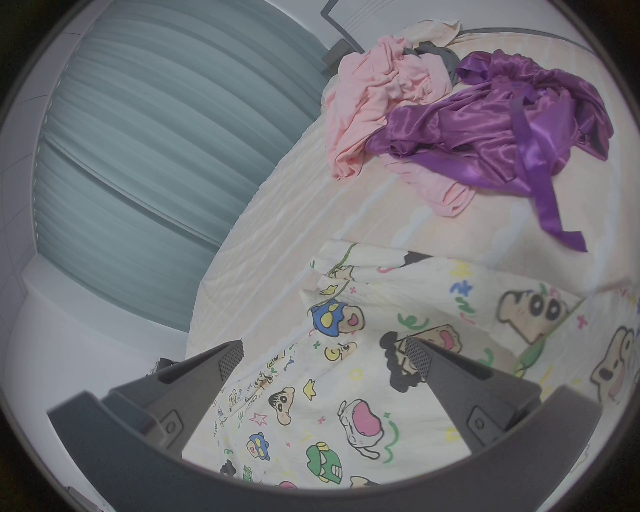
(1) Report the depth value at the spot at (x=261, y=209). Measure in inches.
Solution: Roughly 24.9in
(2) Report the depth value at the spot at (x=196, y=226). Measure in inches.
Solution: Roughly 47.2in
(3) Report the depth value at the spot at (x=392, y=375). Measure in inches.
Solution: Roughly 4.3in
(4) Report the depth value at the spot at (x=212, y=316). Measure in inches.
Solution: Roughly 21.7in
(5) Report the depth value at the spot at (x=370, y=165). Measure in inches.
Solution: Roughly 9.9in
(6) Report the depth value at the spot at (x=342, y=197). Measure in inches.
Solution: Roughly 10.5in
